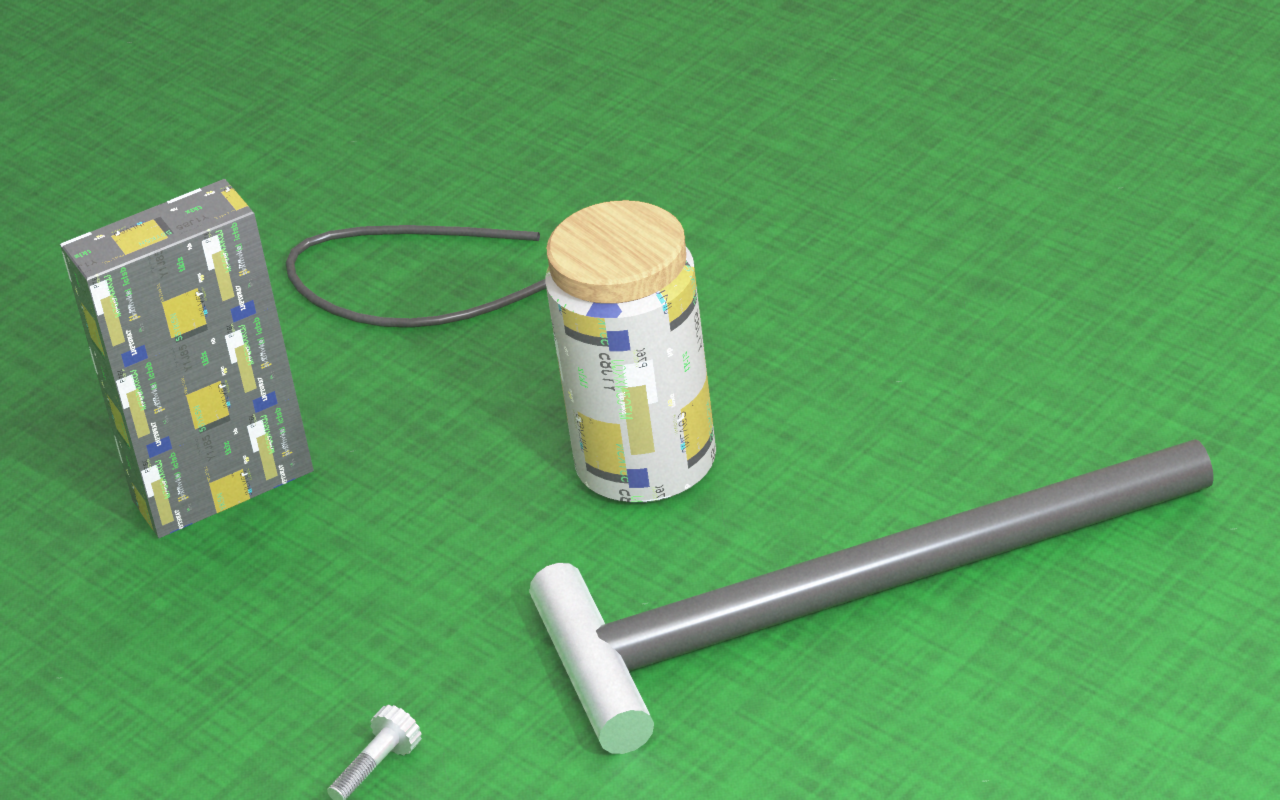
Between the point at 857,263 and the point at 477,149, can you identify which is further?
the point at 477,149

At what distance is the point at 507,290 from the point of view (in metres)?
1.713

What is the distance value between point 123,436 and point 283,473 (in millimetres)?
90

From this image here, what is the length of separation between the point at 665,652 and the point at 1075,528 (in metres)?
0.213

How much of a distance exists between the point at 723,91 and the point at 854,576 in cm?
46.1

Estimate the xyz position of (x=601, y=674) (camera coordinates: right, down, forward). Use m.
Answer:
(-0.018, 0.128, 1.432)

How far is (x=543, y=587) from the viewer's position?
148.6cm

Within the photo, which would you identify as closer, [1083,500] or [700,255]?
[1083,500]

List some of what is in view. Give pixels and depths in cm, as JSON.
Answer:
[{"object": "bolt", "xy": [387, 739], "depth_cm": 142.9}, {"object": "jar", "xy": [630, 351], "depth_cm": 149.2}]

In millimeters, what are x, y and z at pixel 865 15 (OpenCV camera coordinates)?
(139, -237, 1890)

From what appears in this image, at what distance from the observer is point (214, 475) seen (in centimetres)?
157.7

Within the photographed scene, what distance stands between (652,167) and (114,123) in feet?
1.136

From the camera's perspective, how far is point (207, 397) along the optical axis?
5.078 ft

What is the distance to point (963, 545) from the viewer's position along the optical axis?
148.4 centimetres

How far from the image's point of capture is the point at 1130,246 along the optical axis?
1683 millimetres

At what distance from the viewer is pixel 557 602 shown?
4.838 ft

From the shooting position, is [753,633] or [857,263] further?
[857,263]

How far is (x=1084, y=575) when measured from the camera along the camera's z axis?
1.486m
